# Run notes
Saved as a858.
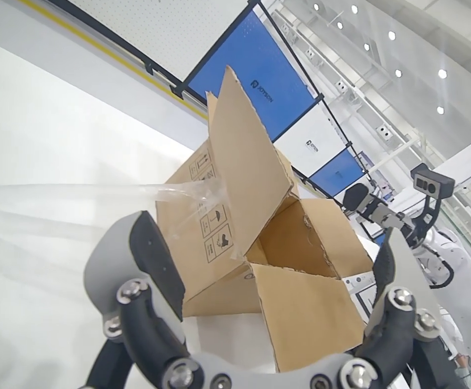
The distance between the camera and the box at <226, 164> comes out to 32cm.
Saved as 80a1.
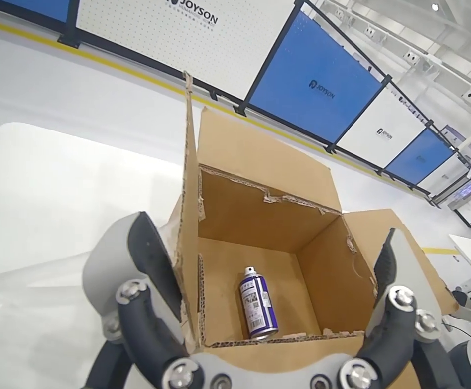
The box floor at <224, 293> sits 39cm from the camera.
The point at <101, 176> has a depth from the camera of 46cm.
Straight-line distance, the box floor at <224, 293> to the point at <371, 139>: 371cm.
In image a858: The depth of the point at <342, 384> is 6cm.
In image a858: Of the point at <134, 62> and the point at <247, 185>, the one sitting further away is the point at <134, 62>.
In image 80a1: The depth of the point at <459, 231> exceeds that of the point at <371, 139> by 115cm.
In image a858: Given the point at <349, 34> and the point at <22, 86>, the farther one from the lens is the point at <349, 34>.
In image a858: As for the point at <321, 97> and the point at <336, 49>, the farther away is the point at <336, 49>.
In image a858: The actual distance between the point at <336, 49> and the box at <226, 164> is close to 932cm.
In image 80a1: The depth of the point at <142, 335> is 8cm.
